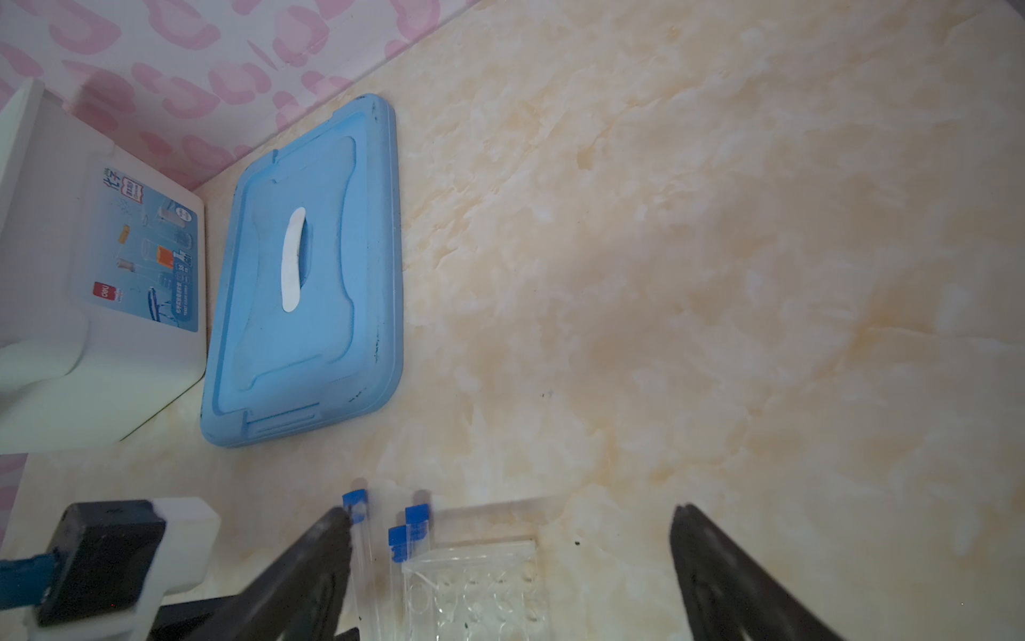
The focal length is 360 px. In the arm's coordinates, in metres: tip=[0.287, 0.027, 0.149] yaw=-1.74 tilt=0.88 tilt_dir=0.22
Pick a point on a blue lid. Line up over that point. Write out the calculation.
Blue lid: at (304, 361)
Where the gripper would land: (602, 483)
Gap right in the picture ≈ -0.258 m
Gap up in the picture ≈ 0.091 m
Picture right, in the arm's axes = (cos(yaw), sin(yaw)) = (cos(-1.74), sin(-1.74)) = (-0.168, -0.986)
Picture up, in the arm's axes = (-sin(yaw), cos(yaw)) = (0.986, -0.168)
Move = gap right · picture right + gap up · picture up = -0.258 · (-0.168, -0.986) + 0.091 · (0.986, -0.168) = (0.133, 0.239) m
Target = tip + move = (0.287, 0.027) + (0.133, 0.239) = (0.420, 0.266) m
Length of the move = √(0.133² + 0.239²) = 0.274 m
Already lined up (within 0.02 m)? 0.274 ≥ 0.02, so no
